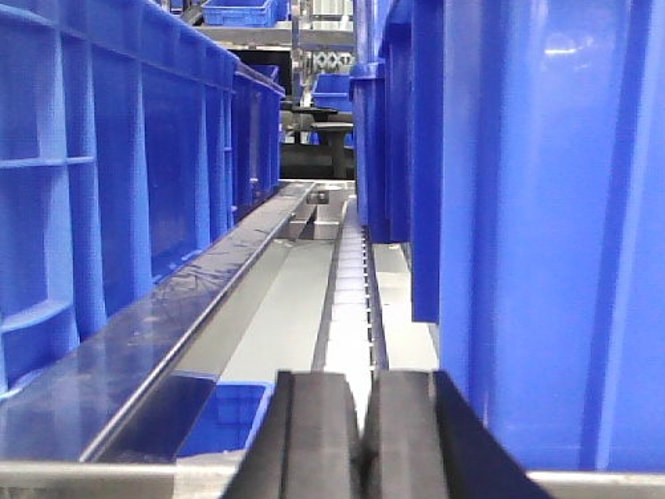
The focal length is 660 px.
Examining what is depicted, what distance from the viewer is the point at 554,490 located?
0.178 m

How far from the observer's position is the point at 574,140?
17.0 centimetres

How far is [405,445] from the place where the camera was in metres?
0.090

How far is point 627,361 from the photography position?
0.602 ft

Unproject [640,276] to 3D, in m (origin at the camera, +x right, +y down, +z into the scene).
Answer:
(0.084, 0.007, 0.176)

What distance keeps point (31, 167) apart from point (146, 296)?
5.10 inches

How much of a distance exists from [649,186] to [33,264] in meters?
0.213

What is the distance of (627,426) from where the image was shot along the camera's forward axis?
7.42 inches

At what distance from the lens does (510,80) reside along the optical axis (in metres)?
0.168

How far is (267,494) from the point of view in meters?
0.081

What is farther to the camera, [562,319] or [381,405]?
[562,319]

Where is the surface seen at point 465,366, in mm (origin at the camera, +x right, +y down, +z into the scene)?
(43, 38, 214)

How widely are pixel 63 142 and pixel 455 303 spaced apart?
0.159 m

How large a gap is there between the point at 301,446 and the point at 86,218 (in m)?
0.222

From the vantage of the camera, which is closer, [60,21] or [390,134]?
[60,21]

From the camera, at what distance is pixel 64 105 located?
255 mm

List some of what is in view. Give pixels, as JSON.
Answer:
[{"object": "blue crate", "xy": [246, 1]}]

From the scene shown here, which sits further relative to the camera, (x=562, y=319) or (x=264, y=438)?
(x=562, y=319)
